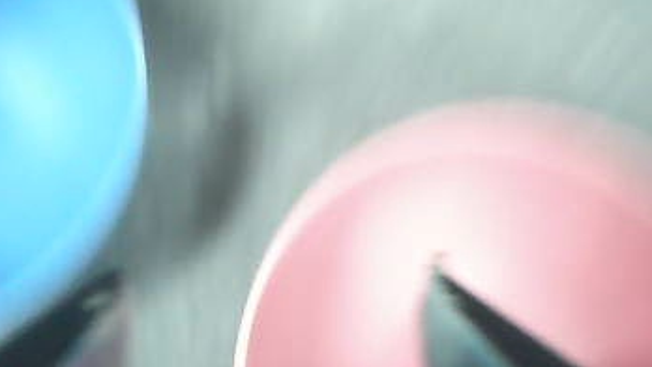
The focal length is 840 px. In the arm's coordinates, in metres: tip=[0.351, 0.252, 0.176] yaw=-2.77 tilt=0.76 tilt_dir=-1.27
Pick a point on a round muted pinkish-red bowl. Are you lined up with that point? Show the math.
Round muted pinkish-red bowl: pixel (581, 261)
Going straight down, the gripper lands at: (247, 365)
Error right in the picture ~ 0.114 m
Error up in the picture ~ 0.040 m
Picture right, in the arm's axes = (cos(yaw), sin(yaw)) = (cos(-2.77), sin(-2.77)) = (-0.932, -0.363)
Picture up, in the arm's axes = (-sin(yaw), cos(yaw)) = (0.363, -0.932)
Move = error right * picture right + error up * picture up = 0.114 * (-0.932, -0.363) + 0.040 * (0.363, -0.932) = (-0.092, -0.079) m
Goal = tip + move = (0.351, 0.252) + (-0.092, -0.079) = (0.259, 0.173) m
Distance to move = sqrt((-0.092)**2 + (-0.079)**2) = 0.121 m
Lined up (within 0.02 m)? 0.121 >= 0.02, so no
